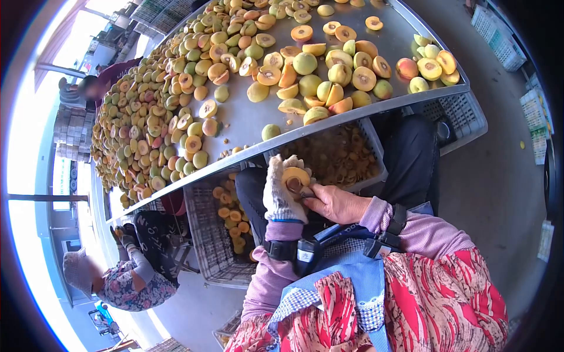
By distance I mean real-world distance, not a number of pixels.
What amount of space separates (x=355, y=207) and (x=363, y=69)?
31.4 cm

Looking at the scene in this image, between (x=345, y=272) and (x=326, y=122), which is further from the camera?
(x=326, y=122)

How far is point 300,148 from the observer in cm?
66.2

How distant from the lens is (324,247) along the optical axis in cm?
33.4

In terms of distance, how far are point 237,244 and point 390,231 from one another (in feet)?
2.702

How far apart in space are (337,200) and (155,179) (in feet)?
2.219

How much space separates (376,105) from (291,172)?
0.231 m

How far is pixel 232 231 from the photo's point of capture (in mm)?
888

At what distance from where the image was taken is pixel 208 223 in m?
0.824

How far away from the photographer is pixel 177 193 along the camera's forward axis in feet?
2.928

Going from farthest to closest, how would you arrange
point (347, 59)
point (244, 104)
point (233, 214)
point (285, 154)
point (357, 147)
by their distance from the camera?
point (233, 214) → point (285, 154) → point (357, 147) → point (244, 104) → point (347, 59)

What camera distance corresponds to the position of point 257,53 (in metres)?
0.462

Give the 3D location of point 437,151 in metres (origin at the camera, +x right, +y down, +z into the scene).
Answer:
(0.341, -0.065, 0.290)

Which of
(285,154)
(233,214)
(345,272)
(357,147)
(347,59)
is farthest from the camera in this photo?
(233,214)

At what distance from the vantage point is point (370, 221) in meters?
0.258

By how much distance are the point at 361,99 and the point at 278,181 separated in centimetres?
26.7

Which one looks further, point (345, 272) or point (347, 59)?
point (347, 59)

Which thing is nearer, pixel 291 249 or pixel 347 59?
pixel 291 249

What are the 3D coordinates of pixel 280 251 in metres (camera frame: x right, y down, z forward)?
(-0.007, 0.121, 0.292)

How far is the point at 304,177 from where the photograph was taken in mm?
337

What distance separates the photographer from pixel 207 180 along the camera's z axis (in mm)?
904

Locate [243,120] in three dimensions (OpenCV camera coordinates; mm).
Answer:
(-119, -175, 496)

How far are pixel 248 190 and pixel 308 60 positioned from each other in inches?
14.35
